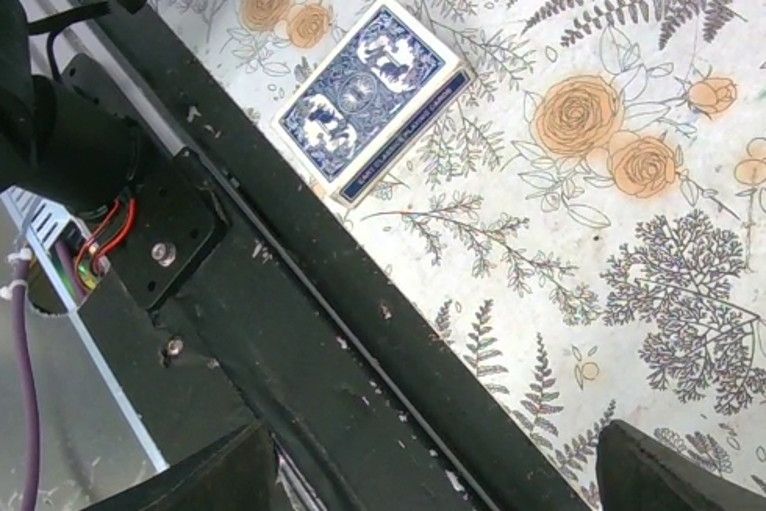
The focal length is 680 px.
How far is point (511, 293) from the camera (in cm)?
30.2
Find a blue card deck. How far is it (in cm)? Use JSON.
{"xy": [379, 91], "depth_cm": 32.8}
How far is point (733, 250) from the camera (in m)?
0.266
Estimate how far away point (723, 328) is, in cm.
26.2
